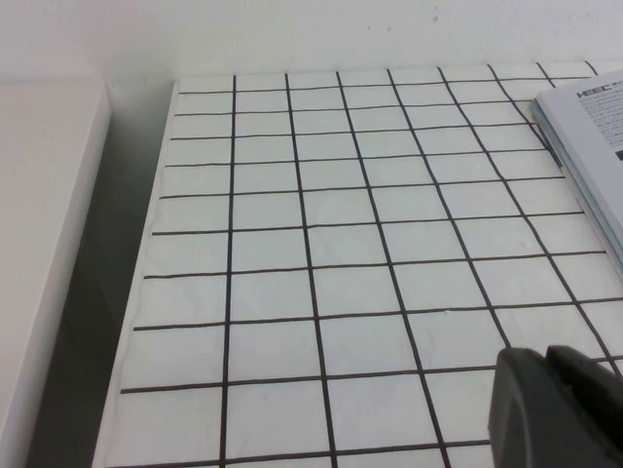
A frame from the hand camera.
- The white ledge seen at (39,245) or the book seen at (594,136): which one is nearer the camera? Tell me briefly.
- The white ledge.
- What's the as-the-crow-flies distance from the point at (286,160) to the point at (604,93) in centimeters? No need to be exact. Tell me briefly.
- Around 28 cm.
- Work out which of the point at (557,74) and the point at (604,93) is closer to the camera. Tell me briefly.
- Closer: the point at (604,93)
- What depth does the camera see the point at (286,160) at in centimeters? No need to be exact. Tell me briefly.
- 49 cm, roughly.
- Order the point at (242,29) and the point at (21,309) by distance to the camera: which is closest? Tell me briefly.
- It's the point at (21,309).
